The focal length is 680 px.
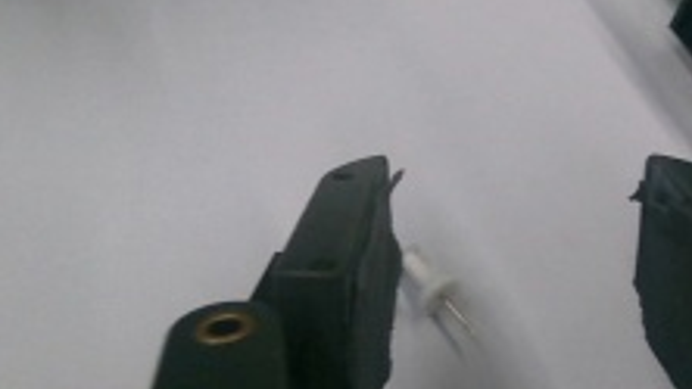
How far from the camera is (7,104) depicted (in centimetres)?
17.3

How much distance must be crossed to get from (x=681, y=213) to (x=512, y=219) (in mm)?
69

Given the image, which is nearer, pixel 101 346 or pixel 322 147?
pixel 101 346

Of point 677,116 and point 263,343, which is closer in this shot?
point 263,343

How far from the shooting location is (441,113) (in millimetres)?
162

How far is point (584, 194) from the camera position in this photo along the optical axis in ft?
0.481

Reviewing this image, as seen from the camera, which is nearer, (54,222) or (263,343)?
(263,343)

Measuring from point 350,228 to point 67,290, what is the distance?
0.279ft

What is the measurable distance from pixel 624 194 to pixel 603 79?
1.39 inches

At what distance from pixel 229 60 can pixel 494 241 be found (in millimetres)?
82

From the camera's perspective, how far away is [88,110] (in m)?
0.171

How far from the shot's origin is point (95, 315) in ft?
0.466

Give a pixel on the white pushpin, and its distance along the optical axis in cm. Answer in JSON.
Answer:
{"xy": [431, 287], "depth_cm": 13.7}

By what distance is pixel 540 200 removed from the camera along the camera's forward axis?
14.7cm

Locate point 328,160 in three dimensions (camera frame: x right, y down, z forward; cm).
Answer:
(-0.3, -0.8, 15.8)

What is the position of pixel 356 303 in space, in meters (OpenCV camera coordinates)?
(0.001, 0.012, 0.076)

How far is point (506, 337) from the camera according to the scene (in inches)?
5.17

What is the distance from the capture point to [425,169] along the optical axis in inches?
6.07
